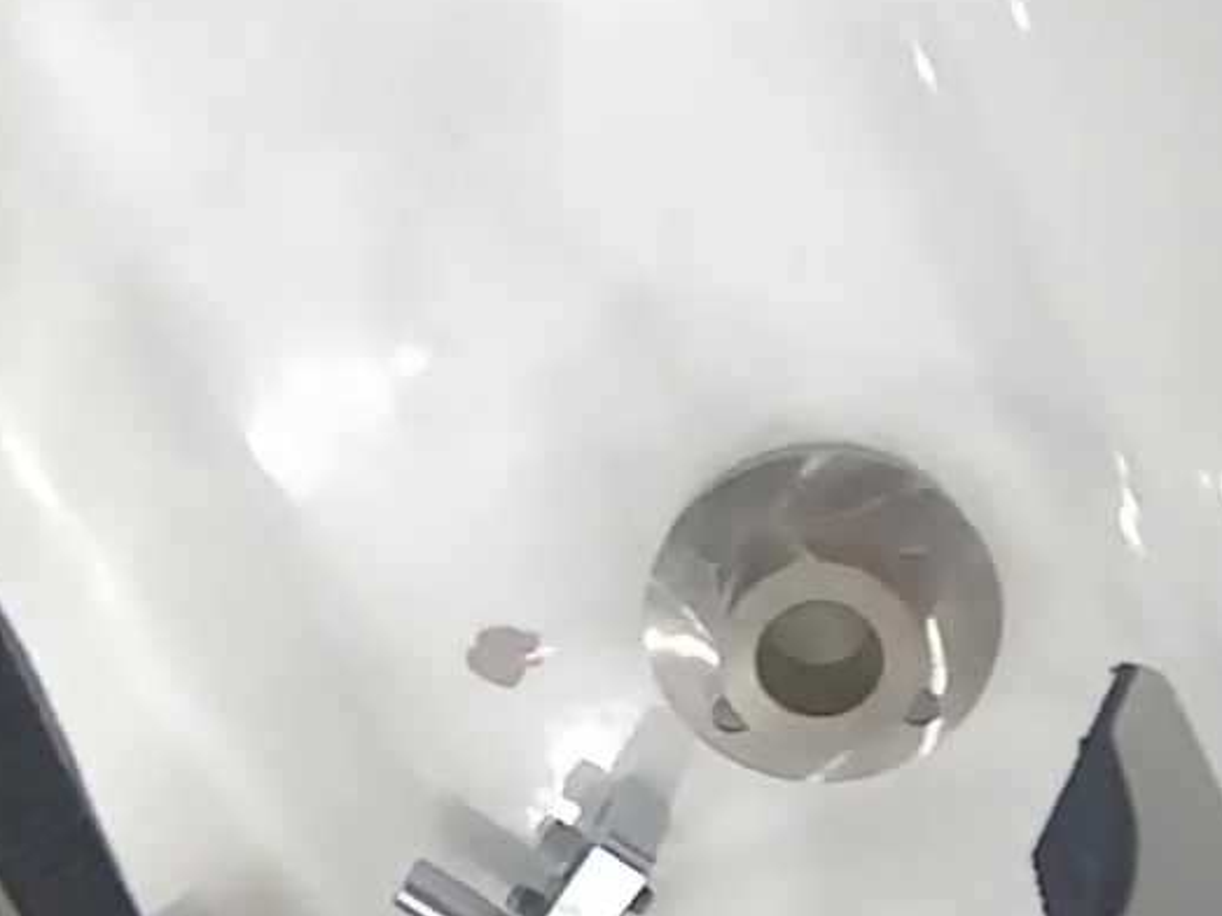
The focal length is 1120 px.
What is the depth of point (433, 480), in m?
0.192
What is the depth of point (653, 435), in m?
0.180
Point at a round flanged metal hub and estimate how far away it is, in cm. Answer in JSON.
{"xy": [823, 615], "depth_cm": 17.4}
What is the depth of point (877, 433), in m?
0.174
